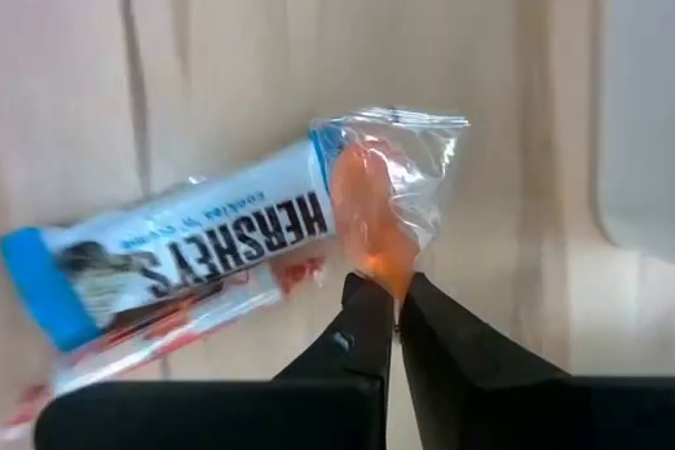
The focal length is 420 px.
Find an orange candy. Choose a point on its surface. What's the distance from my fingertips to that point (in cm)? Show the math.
Where the fingertips would meet: pixel (403, 295), depth ≈ 10.9 cm
Orange candy: pixel (383, 250), depth ≈ 10.9 cm
Ahead = object depth - fingertip depth = 10.9 - 10.9 = 0.0 cm
Right of the fingertips ≈ -0.5 cm
Down from the fingertips ≈ -1.2 cm
Straight-line distance = √(ahead² + right² + down²) = √(0.0² + (-0.5)² + (-1.2)²) = 1.3 cm
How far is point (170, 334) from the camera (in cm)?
11.2
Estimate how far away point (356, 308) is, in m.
0.082
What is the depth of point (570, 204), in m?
0.154
